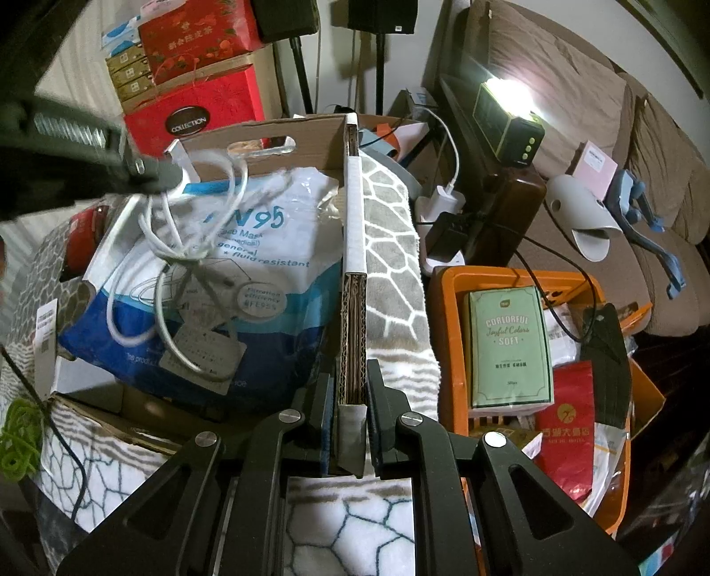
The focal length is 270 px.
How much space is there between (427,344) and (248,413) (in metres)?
0.122

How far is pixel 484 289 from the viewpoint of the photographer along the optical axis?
277 millimetres

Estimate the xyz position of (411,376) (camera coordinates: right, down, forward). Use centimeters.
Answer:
(3.9, 5.1, 16.1)

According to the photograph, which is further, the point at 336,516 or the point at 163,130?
the point at 163,130

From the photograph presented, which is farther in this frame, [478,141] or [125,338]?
[478,141]

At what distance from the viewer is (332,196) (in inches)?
8.53

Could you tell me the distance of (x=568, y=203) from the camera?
1.442 feet

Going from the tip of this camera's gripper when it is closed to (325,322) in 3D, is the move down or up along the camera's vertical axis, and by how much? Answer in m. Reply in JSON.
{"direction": "up", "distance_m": 0.022}

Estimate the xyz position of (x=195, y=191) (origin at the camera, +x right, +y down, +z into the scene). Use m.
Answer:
(-0.146, -0.099, 0.219)

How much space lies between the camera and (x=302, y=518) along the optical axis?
0.361 feet

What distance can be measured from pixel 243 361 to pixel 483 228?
0.370 metres

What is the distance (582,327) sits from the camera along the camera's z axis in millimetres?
249

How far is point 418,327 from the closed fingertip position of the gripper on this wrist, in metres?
0.072

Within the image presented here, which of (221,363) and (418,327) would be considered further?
(418,327)

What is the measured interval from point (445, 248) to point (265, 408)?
35.7 cm

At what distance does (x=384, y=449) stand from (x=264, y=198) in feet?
0.679

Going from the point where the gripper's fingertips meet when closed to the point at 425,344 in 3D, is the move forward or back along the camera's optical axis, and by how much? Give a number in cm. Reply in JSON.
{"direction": "forward", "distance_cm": 4.9}

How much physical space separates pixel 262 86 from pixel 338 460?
0.757 meters

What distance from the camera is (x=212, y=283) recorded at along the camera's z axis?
14.7 cm

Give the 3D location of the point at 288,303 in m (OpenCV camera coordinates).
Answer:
(-0.034, 0.005, 0.151)

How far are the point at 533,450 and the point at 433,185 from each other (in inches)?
19.58

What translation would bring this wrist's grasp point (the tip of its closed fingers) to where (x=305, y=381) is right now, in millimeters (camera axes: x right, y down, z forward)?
(-21, 5, -3)

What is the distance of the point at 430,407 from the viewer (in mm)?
157

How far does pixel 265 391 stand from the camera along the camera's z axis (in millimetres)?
116

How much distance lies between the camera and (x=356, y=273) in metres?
0.117

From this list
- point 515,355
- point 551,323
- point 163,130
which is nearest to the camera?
point 515,355

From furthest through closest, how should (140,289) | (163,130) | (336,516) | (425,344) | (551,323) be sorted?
(163,130), (551,323), (425,344), (140,289), (336,516)
